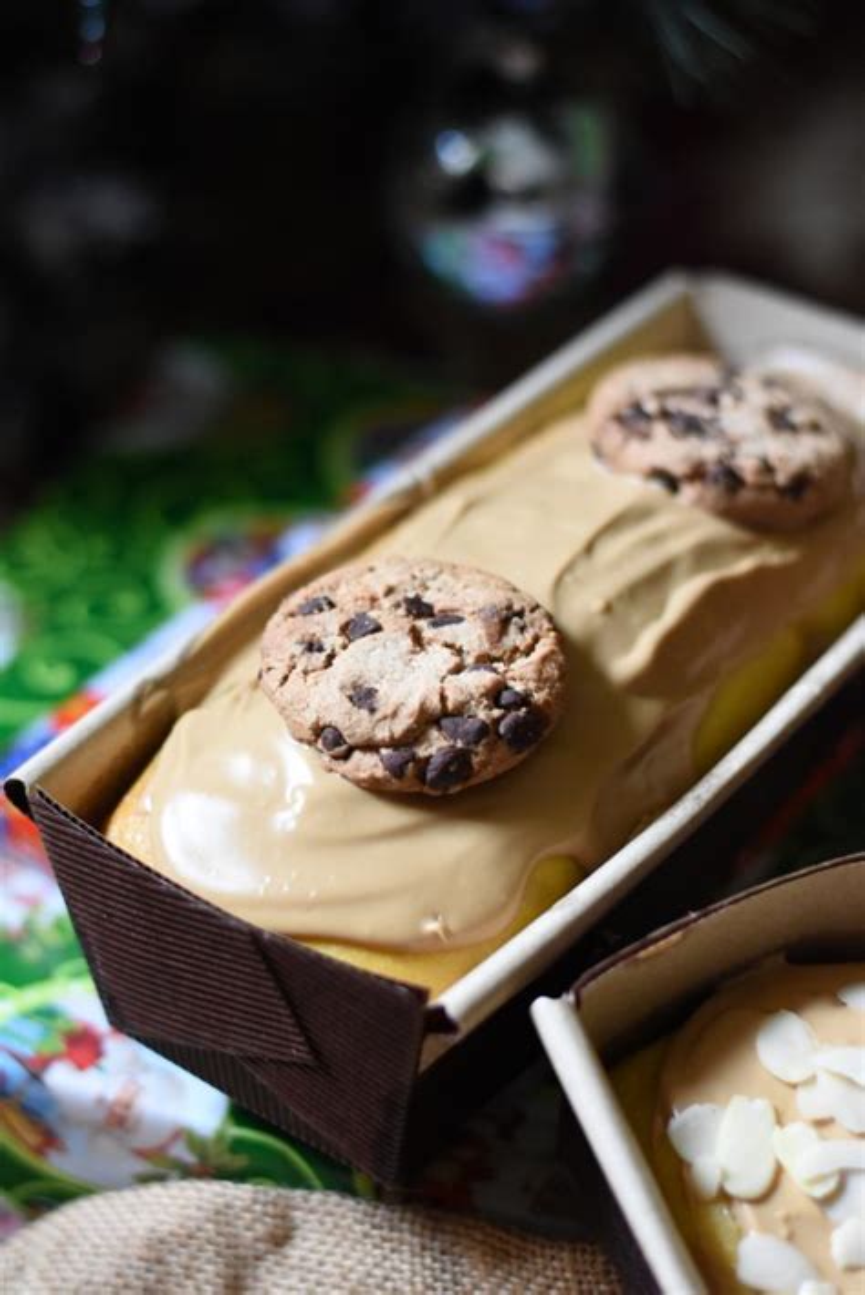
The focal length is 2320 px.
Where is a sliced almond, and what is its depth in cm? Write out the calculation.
Pixel: (747, 1148)
Endpoints: (745, 1199), (747, 1098)
Span in the image = √((747 − 745)² + (1199 − 1098)²) = 101 px
True span ≈ 1.7 cm
Depth = focal length × true span ÷ span in the image = 2320 × 1.7 ÷ 101 = 39.0 cm
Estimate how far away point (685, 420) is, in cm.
48.1
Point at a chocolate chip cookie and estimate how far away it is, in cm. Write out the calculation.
Pixel: (415, 672)
Endpoints: (261, 657), (561, 686)
Span in the image = √((561 − 261)² + (686 − 657)²) = 301 px
True span ≈ 5.5 cm
Depth = focal length × true span ÷ span in the image = 2320 × 5.5 ÷ 301 = 42.4 cm
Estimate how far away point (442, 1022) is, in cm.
38.5
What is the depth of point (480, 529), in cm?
46.9
